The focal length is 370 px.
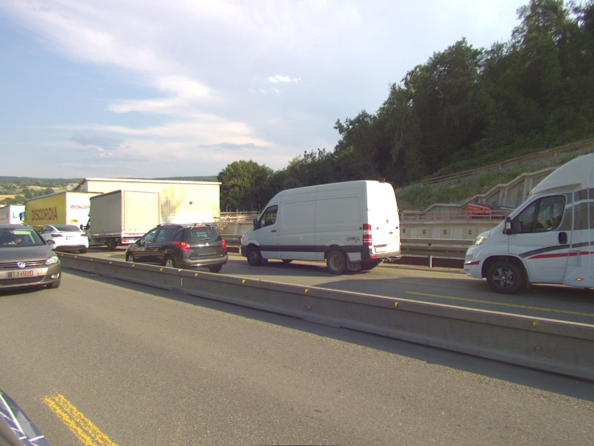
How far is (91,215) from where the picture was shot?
76.9ft

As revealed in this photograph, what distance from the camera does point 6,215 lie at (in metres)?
45.6

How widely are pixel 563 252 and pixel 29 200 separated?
41.5 m

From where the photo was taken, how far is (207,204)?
75.1 metres

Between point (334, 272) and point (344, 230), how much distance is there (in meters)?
1.23

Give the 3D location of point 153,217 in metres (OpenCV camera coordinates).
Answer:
(-8.39, -0.33, 21.81)

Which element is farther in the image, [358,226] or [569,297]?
[358,226]

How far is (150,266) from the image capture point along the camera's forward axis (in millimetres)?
9114

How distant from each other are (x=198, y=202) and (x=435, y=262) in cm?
6563

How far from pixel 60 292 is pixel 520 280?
32.5ft

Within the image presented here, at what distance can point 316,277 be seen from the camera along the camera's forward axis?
1066 cm

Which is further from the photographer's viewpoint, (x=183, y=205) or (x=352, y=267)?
(x=183, y=205)

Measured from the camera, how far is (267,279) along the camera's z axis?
10.2 meters

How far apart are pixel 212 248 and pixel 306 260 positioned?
294cm

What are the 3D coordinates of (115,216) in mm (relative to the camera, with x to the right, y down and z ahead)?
(-10142, -367, 20844)

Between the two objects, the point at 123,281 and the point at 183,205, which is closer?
the point at 123,281

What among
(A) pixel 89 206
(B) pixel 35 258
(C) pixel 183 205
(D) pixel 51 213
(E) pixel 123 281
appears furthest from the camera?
(C) pixel 183 205

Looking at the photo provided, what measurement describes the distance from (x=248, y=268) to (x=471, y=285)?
7214 millimetres

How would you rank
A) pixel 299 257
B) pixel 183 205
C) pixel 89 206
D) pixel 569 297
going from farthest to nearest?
pixel 183 205
pixel 89 206
pixel 299 257
pixel 569 297

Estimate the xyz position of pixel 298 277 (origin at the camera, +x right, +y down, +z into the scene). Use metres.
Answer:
(0.05, 1.50, 10.55)

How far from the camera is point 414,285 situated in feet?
29.0

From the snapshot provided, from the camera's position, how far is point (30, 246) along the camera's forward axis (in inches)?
362

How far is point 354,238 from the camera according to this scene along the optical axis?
10.3 meters
